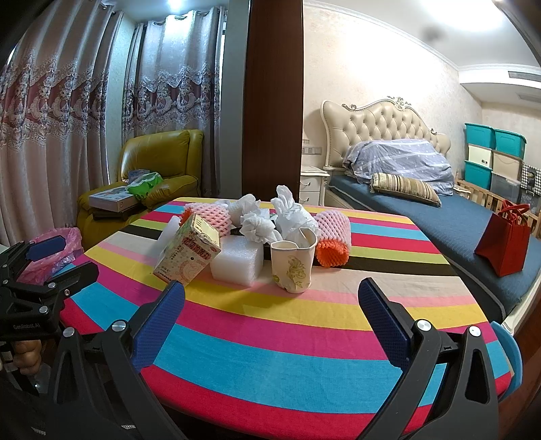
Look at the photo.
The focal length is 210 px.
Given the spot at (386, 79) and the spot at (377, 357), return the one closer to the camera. spot at (377, 357)
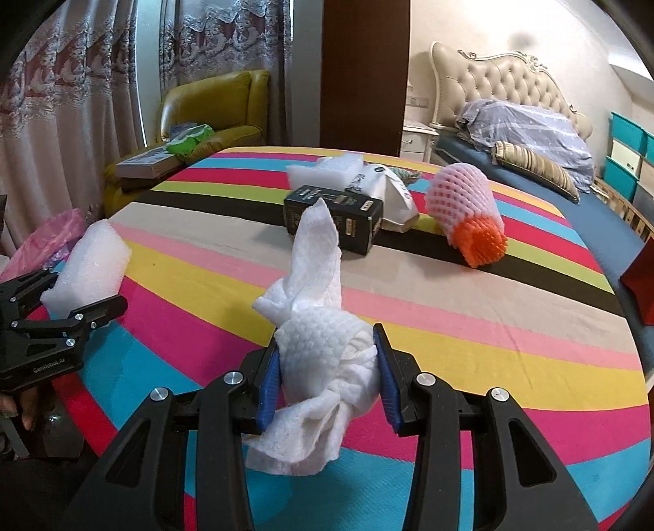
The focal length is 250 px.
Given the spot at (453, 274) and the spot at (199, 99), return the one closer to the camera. spot at (453, 274)
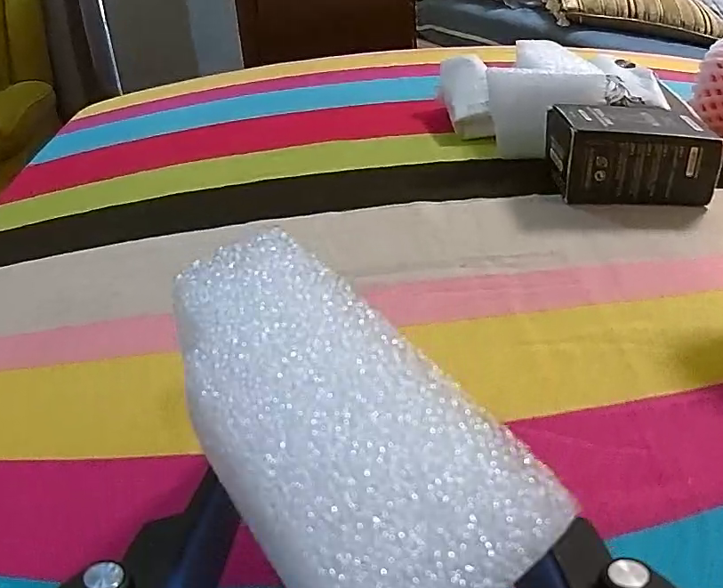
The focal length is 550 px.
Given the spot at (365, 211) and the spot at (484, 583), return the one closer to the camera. spot at (484, 583)
